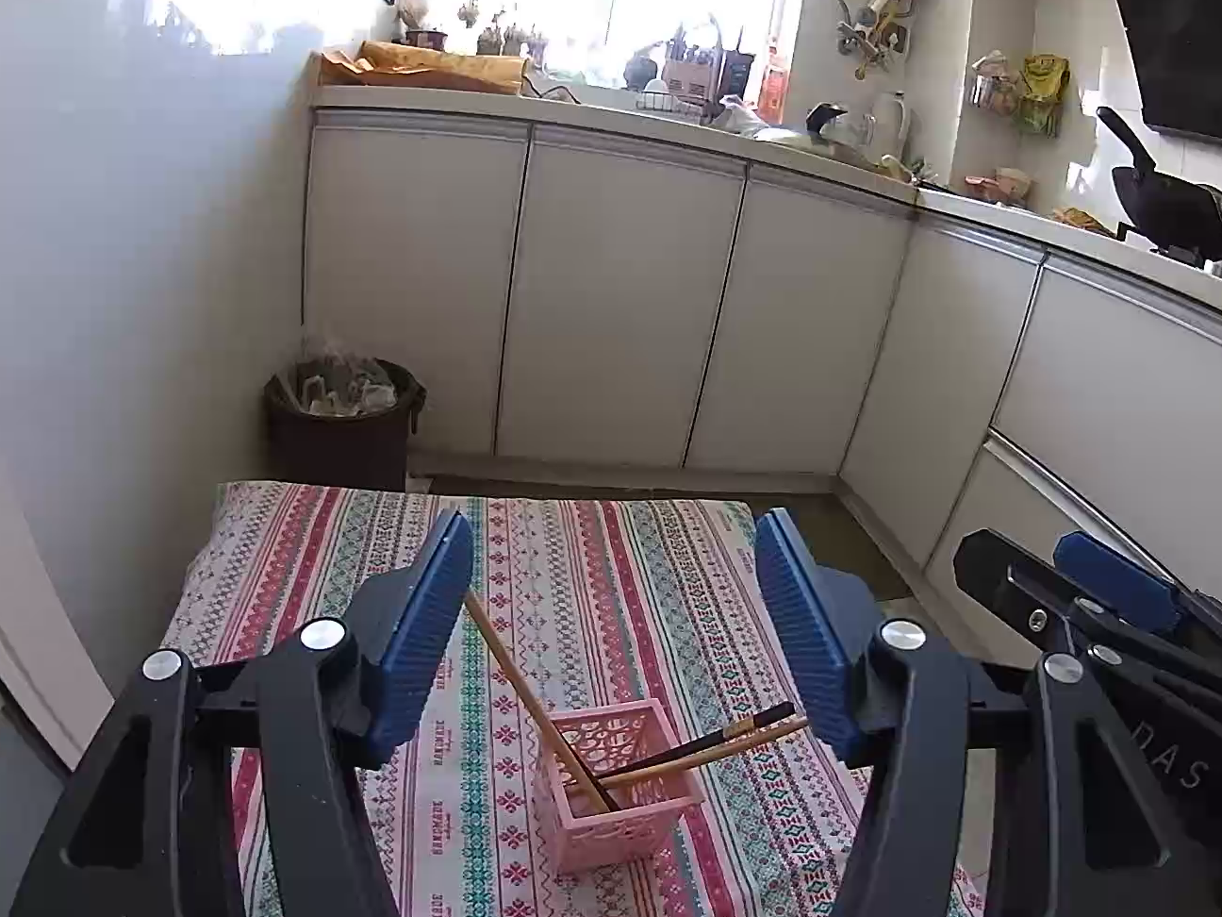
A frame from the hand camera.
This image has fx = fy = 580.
Relative to the pink perforated basket at (x=619, y=795), the white cabinets at (x=619, y=300) in camera depth is farther.
The answer for where the white cabinets at (x=619, y=300) is vertically in the image relative to the pink perforated basket at (x=619, y=795) is up.
